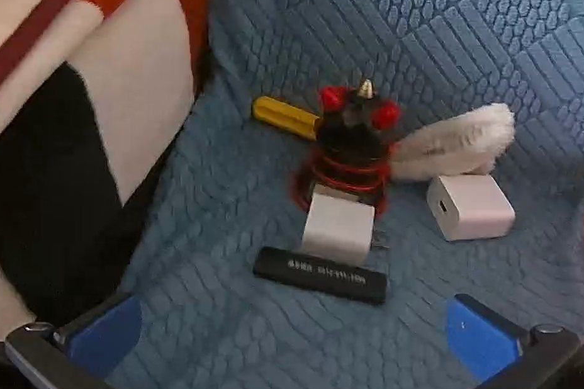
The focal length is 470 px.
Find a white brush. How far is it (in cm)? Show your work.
Position in the image: (464, 143)
Edge pixels: (444, 120), (462, 174)
Size in pixels = sqrt((462 - 444)**2 + (174 - 120)**2) = 57 px
Actual size ~ 3.8 cm
Depth = focal length * actual size / size in pixels = 470 * 3.8 / 57 = 31.3 cm
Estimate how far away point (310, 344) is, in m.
0.215
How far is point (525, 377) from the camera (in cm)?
7.4
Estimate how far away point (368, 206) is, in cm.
27.6
